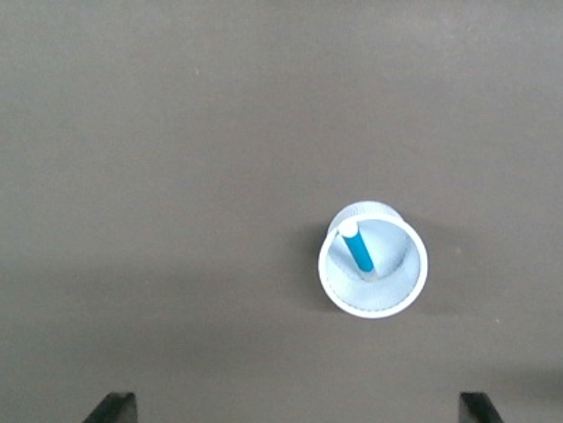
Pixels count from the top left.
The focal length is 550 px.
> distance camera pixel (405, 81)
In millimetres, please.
Roughly 512 millimetres.
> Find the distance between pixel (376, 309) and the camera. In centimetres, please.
Roughly 46.0 centimetres.
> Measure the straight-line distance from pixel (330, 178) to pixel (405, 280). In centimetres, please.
Roughly 12.4 centimetres.
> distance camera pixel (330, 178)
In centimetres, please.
Roughly 53.6 centimetres.
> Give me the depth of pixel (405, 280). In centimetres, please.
Roughly 48.8 centimetres.
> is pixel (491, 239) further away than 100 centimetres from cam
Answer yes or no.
No.
